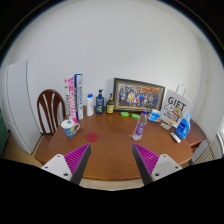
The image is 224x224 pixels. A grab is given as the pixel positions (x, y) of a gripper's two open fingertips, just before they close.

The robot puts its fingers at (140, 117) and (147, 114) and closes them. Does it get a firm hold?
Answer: Yes

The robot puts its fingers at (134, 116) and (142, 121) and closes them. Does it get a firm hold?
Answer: No

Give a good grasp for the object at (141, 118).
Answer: [[139, 113], [147, 118]]

